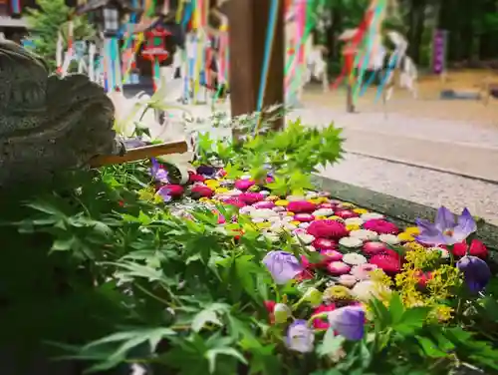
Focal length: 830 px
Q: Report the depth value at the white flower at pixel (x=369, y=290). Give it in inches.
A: Approximately 36.3 in.
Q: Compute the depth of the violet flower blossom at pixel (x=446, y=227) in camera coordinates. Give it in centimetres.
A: 90.5 cm or so.
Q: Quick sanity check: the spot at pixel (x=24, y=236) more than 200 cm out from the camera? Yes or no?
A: no
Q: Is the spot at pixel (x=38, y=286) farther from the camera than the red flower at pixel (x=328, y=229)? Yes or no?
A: no
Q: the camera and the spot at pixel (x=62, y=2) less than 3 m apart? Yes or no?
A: yes
